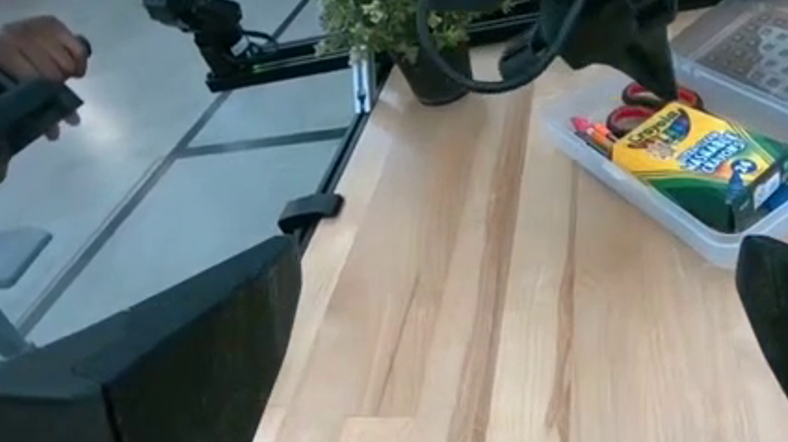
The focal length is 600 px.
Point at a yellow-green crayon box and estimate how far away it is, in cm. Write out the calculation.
Position in the image: (710, 162)
Edge pixels: (650, 119), (767, 198)
Apparent size = √((767 - 650)² + (198 - 119)²) = 141 px
True size ≈ 9.8 cm
Distance from the camera = focal length × true size / apparent size = 600 × 9.8 / 141 = 41.7 cm
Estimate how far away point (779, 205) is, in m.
0.383
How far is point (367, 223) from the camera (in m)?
0.518
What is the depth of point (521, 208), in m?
0.478
